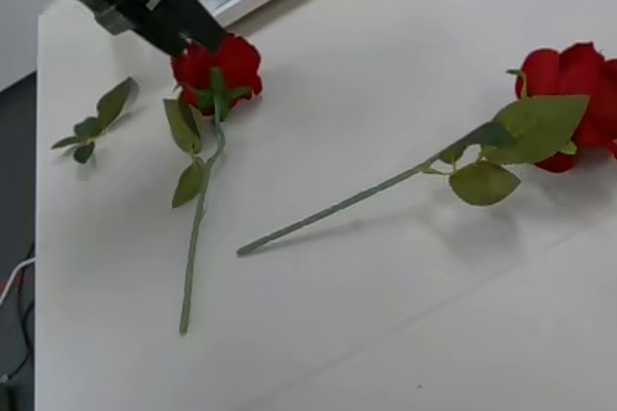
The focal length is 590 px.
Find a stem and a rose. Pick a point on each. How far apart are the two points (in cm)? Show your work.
Stem: pixel (209, 165), depth ~ 57.8 cm
Rose: pixel (239, 66), depth ~ 57.5 cm
Difference in the image plane ~ 10.2 cm
Depth difference = 57.8 - 57.5 = 0.3 cm
Total distance = sqrt(difference in the image plane**2 + depth difference**2) = sqrt(10.2**2 + 0.3**2) = 10.2 cm
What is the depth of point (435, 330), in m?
0.380
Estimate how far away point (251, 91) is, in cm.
61.0
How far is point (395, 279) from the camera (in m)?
0.416
